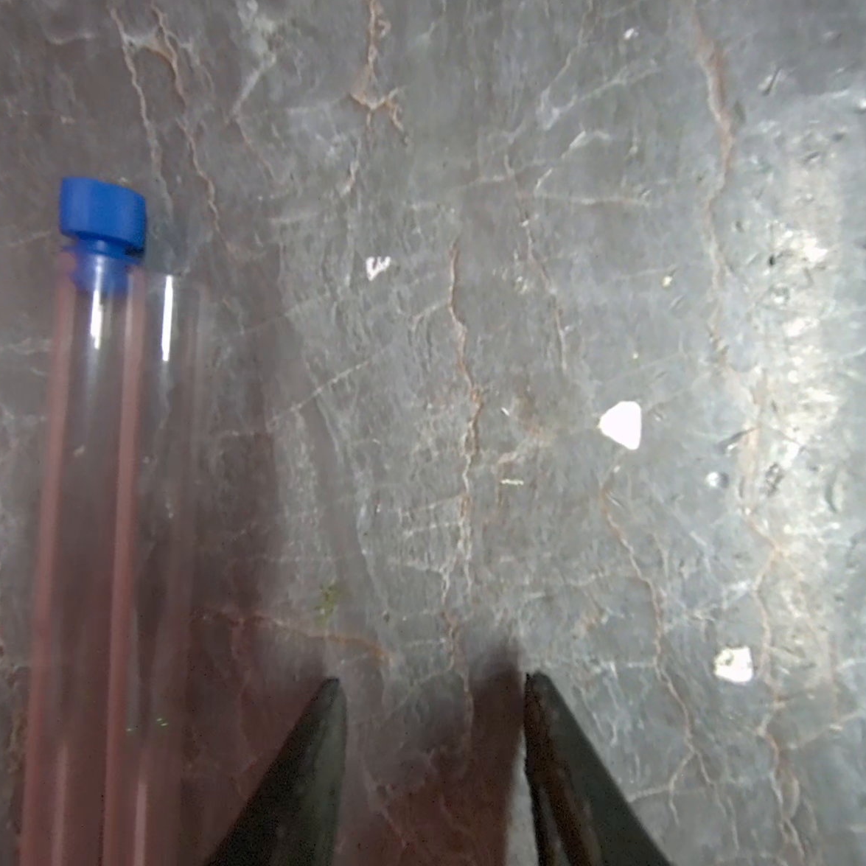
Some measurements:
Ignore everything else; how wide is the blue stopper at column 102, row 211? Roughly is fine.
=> 1 cm
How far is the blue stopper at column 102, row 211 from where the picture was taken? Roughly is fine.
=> 10 cm
